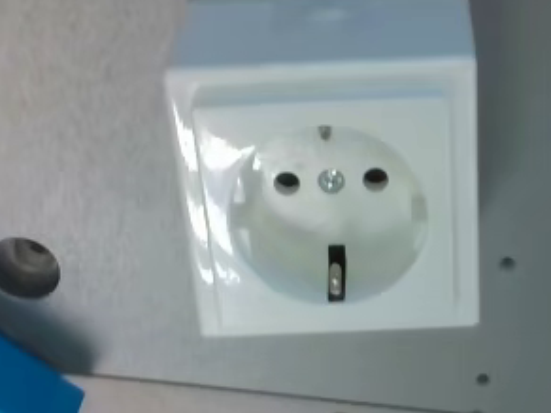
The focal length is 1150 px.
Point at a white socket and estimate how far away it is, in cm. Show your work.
Position in the image: (325, 110)
Endpoints: (182, 169), (476, 156)
Span in the image = √((476 − 182)² + (169 − 156)²) = 294 px
True span ≈ 5.8 cm
Distance = focal length × true span ÷ span in the image = 1150 × 5.8 ÷ 294 = 22.7 cm
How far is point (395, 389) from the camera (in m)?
0.31
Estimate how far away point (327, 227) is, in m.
0.25
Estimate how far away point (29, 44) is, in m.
0.27
